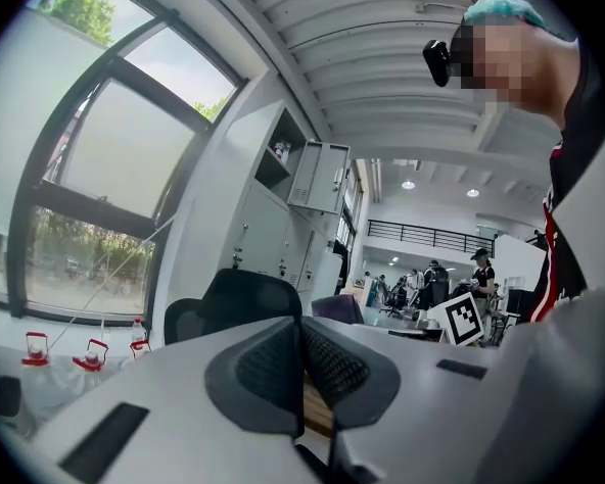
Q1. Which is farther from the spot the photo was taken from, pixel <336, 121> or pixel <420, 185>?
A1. pixel <420, 185>

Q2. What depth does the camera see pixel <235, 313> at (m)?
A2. 0.46 meters

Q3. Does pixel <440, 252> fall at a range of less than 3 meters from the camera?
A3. no

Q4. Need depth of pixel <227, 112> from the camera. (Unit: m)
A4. 0.94 meters

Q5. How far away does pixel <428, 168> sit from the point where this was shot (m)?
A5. 4.32 meters

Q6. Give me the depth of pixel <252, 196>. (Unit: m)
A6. 0.58 meters

